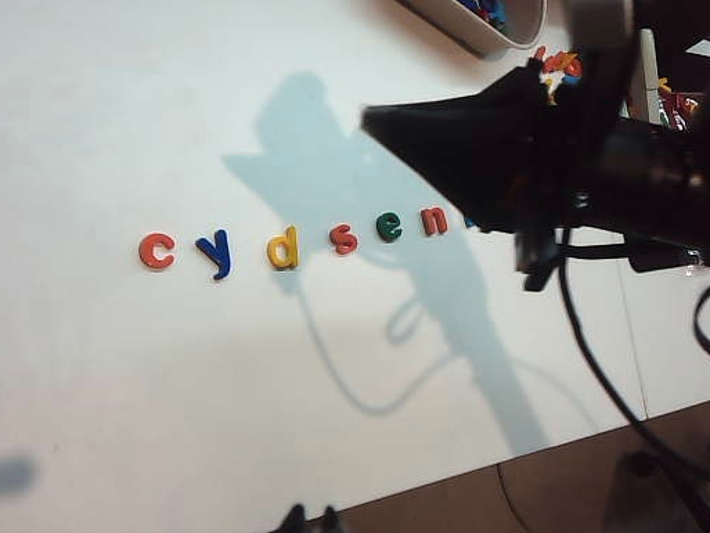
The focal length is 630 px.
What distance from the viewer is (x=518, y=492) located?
5.177ft

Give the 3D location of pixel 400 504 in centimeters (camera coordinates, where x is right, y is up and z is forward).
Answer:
(10.3, -53.5, 140.0)

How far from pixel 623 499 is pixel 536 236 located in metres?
1.787

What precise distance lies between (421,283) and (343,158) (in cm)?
12.6

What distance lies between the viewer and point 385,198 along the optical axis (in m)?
0.544

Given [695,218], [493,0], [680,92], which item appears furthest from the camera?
[680,92]

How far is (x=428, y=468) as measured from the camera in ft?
1.688

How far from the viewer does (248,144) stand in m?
0.486

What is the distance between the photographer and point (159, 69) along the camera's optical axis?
462 mm

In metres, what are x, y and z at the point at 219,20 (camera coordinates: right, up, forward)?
(-0.105, 0.191, 0.495)

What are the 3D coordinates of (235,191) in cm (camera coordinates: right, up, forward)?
(-8.9, 5.6, 47.4)

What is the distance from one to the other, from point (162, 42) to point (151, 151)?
8.5cm

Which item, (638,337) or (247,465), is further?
(638,337)

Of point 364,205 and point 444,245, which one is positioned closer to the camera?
point 364,205

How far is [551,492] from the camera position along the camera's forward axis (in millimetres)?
1635

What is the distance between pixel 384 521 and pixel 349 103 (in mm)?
1084

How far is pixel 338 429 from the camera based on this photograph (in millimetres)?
479

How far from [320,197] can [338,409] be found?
0.169 metres

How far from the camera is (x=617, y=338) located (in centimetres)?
67.0

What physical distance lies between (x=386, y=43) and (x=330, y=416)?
337 millimetres

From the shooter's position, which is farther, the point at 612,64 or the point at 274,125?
the point at 274,125

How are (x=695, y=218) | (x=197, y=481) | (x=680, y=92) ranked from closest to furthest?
(x=695, y=218)
(x=197, y=481)
(x=680, y=92)

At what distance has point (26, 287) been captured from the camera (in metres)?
0.391
